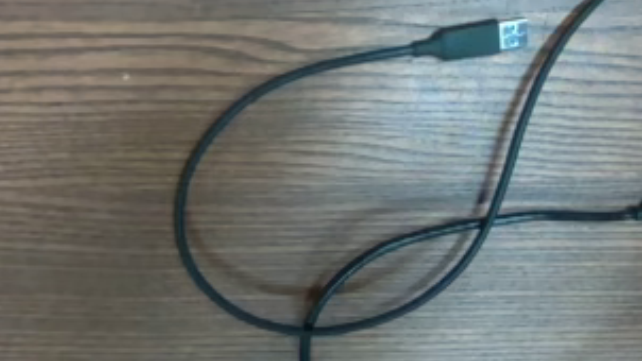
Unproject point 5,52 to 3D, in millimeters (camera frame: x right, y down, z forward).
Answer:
(-130, -53, 307)

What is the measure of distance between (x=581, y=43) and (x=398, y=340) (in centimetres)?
15.6

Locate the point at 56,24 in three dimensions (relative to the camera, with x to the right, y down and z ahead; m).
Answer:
(-0.108, -0.064, 0.305)

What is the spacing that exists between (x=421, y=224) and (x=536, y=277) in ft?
0.192

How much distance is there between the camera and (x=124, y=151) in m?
0.309

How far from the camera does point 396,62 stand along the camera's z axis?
299mm

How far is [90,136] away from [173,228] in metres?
0.052

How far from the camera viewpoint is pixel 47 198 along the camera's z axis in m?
0.313

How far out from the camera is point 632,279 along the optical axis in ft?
0.995

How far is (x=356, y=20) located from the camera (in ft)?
0.978

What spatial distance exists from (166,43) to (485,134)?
141 mm

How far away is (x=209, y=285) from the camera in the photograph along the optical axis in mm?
312

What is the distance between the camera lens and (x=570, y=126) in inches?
11.72

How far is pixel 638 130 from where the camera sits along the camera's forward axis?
0.296 metres

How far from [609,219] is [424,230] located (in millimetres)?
85

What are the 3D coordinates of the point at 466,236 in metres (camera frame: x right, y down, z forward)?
(0.066, 0.025, 0.305)

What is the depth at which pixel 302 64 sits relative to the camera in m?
0.301

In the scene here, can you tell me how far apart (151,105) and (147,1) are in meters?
0.043
